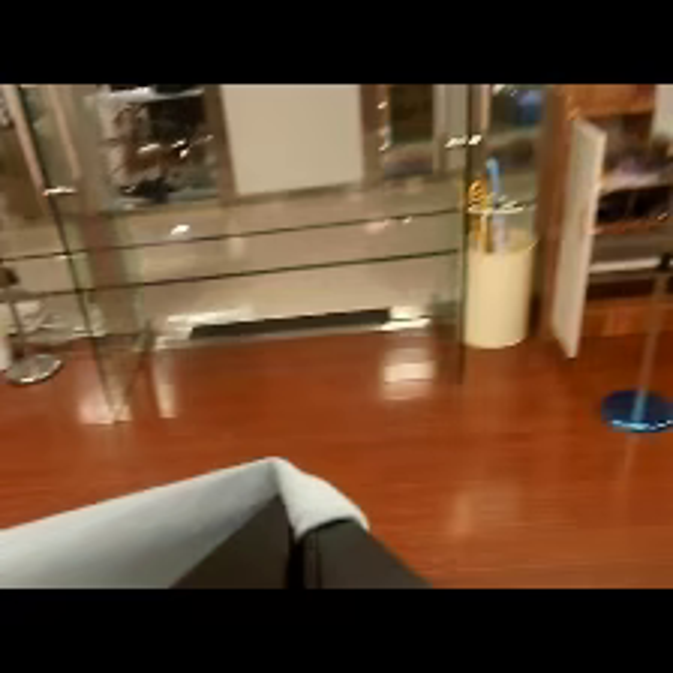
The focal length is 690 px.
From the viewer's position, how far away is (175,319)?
1.414 m
